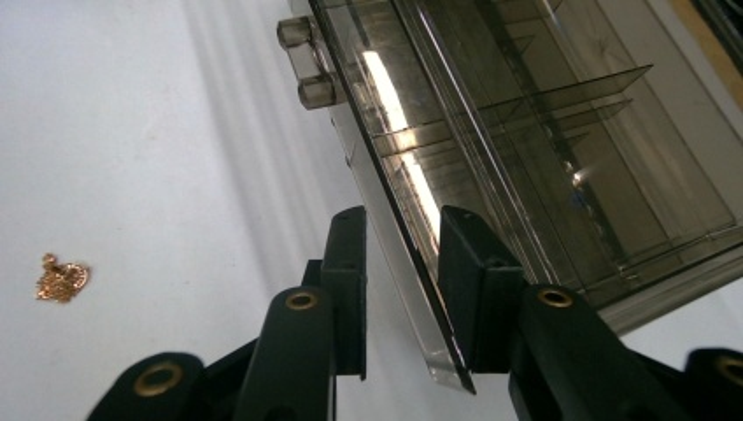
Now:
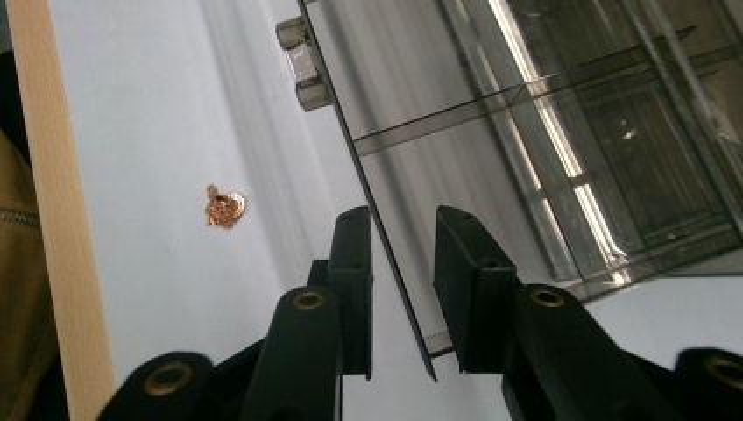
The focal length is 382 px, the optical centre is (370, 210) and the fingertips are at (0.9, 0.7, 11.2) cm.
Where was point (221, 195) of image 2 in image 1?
[60, 266]
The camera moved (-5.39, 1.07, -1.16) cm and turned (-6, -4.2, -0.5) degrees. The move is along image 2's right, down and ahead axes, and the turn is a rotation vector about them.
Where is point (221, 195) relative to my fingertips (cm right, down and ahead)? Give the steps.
In image 1: (60, 266)
Lens distortion: small
Without the rotation = (60, 266) rotated by (6, 4.2, 0.5) degrees = (106, 221)
Disparity in x = 106 - 221 = -115 px
Pixels from centre = 106 - 370 = -264 px
Depth = (focal length * move right - pixels from centre * move ahead) / disparity = (382 * (-5.39) - (-264) * (-1.16)) / (-115) = (-2058.98 - 306.24) / (-115) = -2365.22 / (-115) = 20.6 cm
Right of the camera = (x - centre x) * depth / focal length = (221 - 370) * 20.6 / 382 = -8.0 cm
Down from the camera = (y - centre y) * depth / focal length = (195 - 210) * 20.6 / 382 = -0.8 cm
Offset = (right, down, depth) - fingertips = (-8.0, -0.8, 20.6) - (0.9, 0.7, 11.2) = (-8.9, -1.5, 9.4) cm
Is that point where the fingertips would close? no
